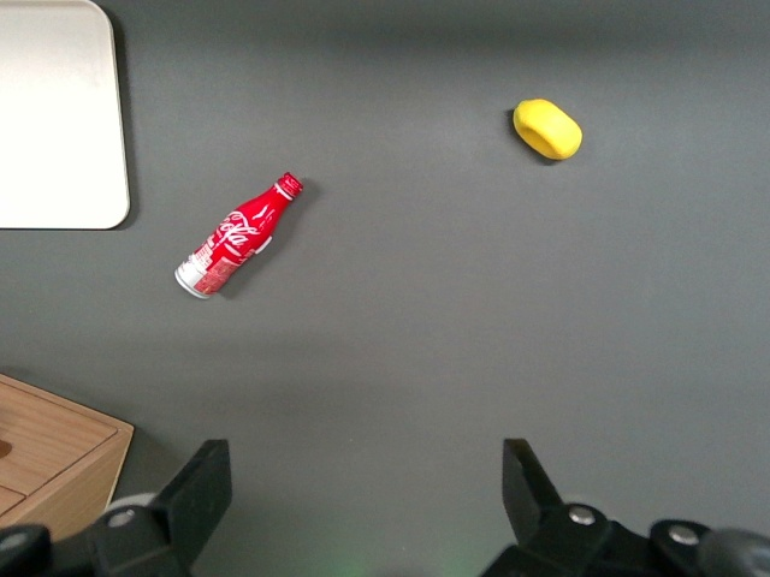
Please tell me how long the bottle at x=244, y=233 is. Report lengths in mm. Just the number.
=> 192
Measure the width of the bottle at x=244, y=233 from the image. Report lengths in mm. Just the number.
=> 54
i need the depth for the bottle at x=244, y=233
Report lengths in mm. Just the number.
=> 537
